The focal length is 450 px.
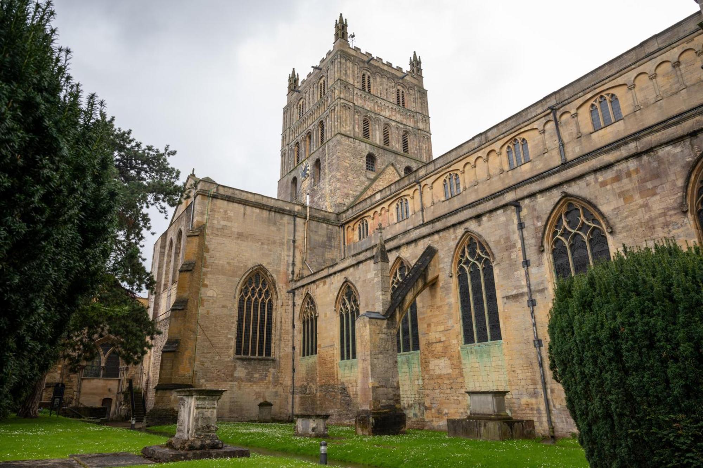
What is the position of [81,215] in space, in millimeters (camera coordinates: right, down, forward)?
(-4489, -316, 7453)

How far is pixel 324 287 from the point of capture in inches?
856

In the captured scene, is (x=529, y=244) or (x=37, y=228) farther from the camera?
(x=529, y=244)

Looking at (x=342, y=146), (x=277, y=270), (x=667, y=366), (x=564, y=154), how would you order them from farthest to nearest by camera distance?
1. (x=342, y=146)
2. (x=277, y=270)
3. (x=564, y=154)
4. (x=667, y=366)

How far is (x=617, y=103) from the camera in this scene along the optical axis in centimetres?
1669

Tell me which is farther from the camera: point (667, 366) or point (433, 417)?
point (433, 417)

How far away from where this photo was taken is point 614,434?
5.25 meters

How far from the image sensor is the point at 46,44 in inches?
285

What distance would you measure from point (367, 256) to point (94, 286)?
39.8ft

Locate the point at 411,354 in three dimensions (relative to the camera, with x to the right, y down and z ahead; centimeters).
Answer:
(225, 452, 1680)

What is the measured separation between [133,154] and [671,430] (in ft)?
72.8

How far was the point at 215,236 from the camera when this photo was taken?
22344mm

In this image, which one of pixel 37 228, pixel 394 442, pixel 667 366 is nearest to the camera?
pixel 667 366

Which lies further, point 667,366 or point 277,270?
point 277,270

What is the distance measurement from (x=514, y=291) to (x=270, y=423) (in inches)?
501

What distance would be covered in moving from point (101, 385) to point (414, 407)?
1040 inches

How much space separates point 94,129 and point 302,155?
100 feet

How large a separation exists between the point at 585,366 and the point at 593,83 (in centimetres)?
1535

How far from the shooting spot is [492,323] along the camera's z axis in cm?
1427

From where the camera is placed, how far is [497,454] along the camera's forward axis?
29.1 feet

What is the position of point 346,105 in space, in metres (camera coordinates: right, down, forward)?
(-0.40, -10.20, 35.50)

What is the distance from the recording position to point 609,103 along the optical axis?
55.6 feet

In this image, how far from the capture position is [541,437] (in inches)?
474
